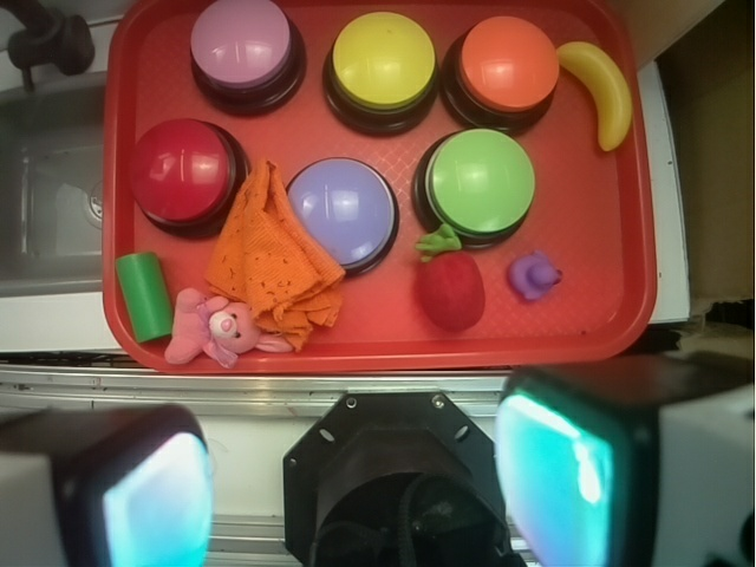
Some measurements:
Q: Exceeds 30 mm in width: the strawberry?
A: yes
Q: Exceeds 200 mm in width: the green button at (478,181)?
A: no
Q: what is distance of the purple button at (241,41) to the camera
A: That's 262 mm.
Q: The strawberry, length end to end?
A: Maybe 68 mm.
